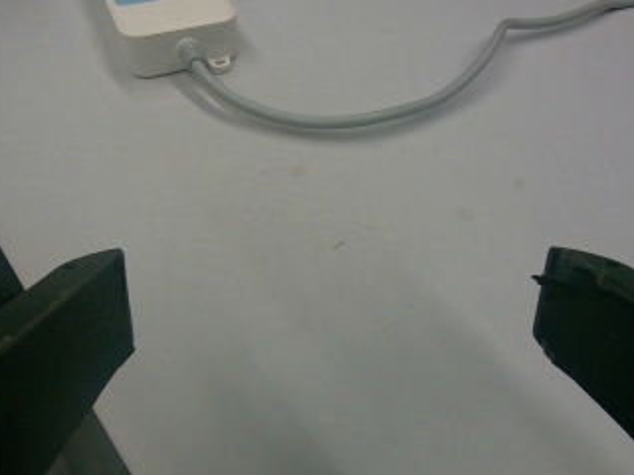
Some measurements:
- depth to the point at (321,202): 22cm
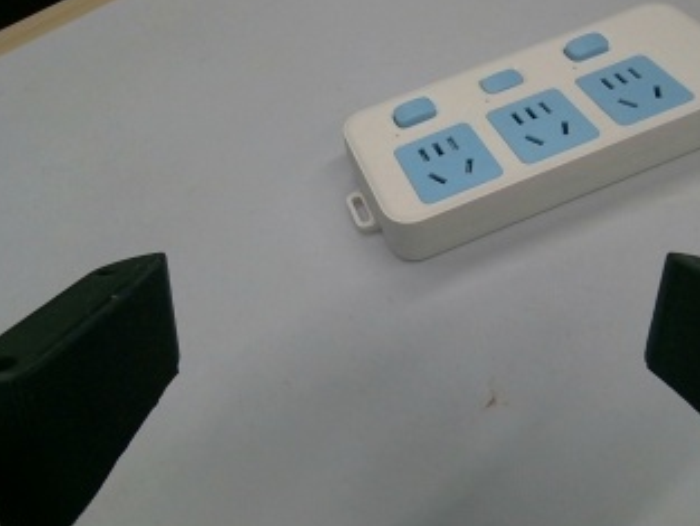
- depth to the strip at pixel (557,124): 19cm
